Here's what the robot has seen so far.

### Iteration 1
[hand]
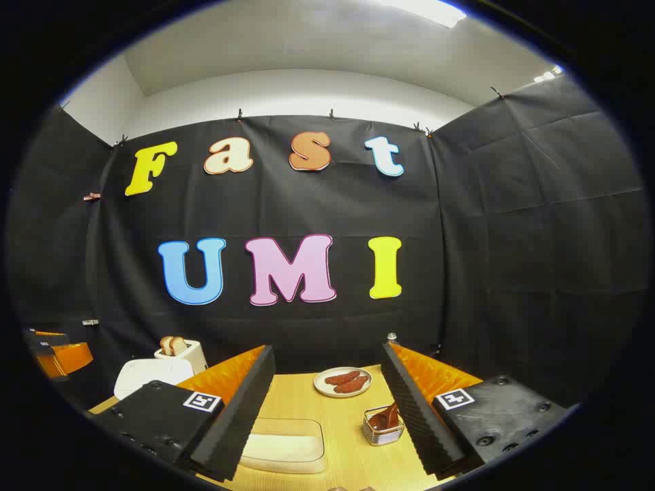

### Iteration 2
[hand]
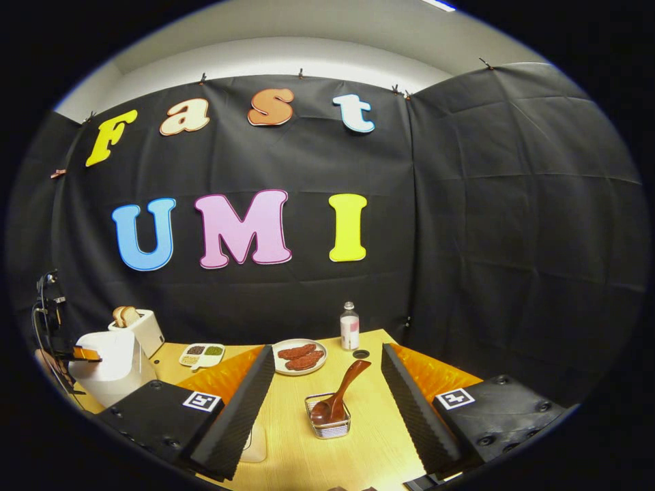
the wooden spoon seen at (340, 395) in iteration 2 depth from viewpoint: 31.7 centimetres
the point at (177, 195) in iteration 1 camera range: 77.4 centimetres

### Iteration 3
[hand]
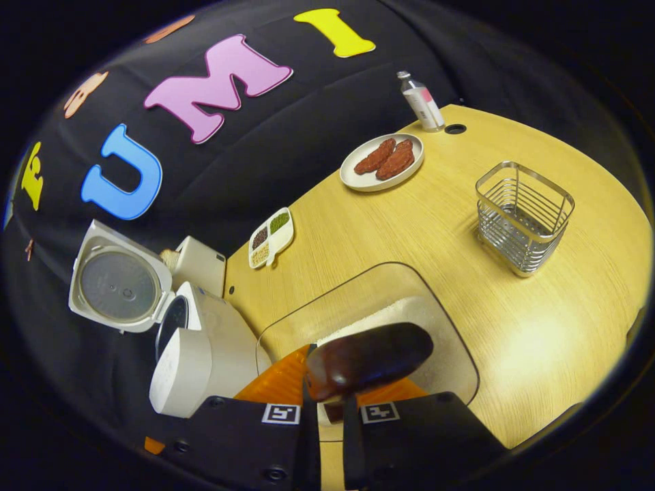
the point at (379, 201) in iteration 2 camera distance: 95.5 centimetres
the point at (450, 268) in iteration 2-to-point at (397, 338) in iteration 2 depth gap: 16.5 centimetres
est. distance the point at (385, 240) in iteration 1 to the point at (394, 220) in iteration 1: 13.1 centimetres
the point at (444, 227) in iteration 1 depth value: 108.5 centimetres
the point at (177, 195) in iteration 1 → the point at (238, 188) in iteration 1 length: 28.8 centimetres
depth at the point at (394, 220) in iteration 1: 103.0 centimetres
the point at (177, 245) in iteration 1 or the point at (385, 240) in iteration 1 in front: The point at (177, 245) in iteration 1
